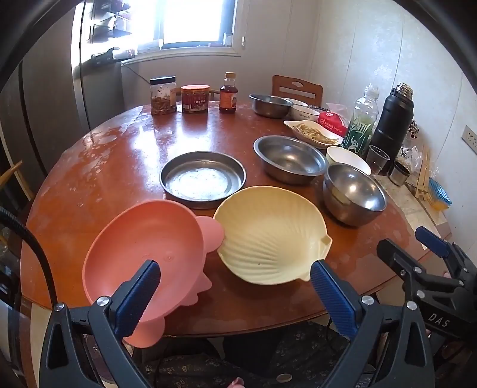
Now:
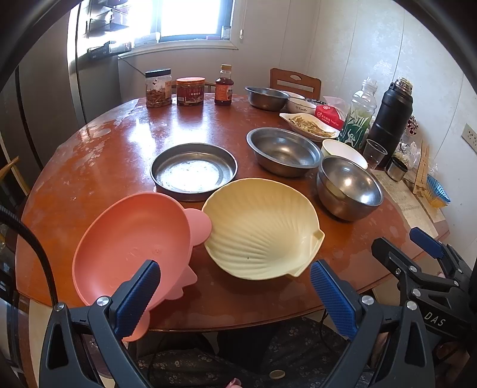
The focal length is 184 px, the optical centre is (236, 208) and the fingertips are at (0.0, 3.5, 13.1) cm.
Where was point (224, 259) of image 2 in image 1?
[237, 265]
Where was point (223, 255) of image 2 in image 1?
[235, 262]
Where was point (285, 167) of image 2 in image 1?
[292, 174]
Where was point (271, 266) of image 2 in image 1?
[282, 271]
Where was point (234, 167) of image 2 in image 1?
[242, 175]
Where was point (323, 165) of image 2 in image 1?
[329, 172]
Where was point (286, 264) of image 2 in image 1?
[296, 269]
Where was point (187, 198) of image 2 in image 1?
[197, 206]
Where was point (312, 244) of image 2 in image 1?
[320, 249]
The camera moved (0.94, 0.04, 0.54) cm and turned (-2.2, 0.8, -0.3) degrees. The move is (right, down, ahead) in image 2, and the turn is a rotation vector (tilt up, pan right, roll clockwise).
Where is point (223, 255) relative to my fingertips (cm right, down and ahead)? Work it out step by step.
Match in image 1: (235, 262)
Lens distortion: small
Without the rotation = (235, 262) rotated by (2.2, -0.8, 0.3) degrees = (232, 254)
Disparity in x = 232 - 223 = 9 px, too small to triangulate
Depth ≈ 19.0 cm
Right of the camera ≈ -1.4 cm
Down from the camera ≈ 5.0 cm
Offset = (right, down, depth) - fingertips = (-1.4, 5.0, 19.0) - (0.0, 3.5, 13.1) = (-1.4, 1.5, 5.9) cm
Between the fingers? no
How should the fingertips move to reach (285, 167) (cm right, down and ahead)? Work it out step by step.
Match in image 1: (292, 174)
Lens distortion: small
Without the rotation = (292, 174) rotated by (2.2, -0.8, 0.3) degrees = (290, 167)
Disparity in x = 290 - 285 = 5 px, too small to triangulate
Depth ≈ 27.9 cm
Right of the camera ≈ 7.7 cm
Down from the camera ≈ -6.5 cm
Offset = (right, down, depth) - fingertips = (7.7, -6.5, 27.9) - (0.0, 3.5, 13.1) = (7.7, -10.0, 14.8) cm
Between the fingers? no
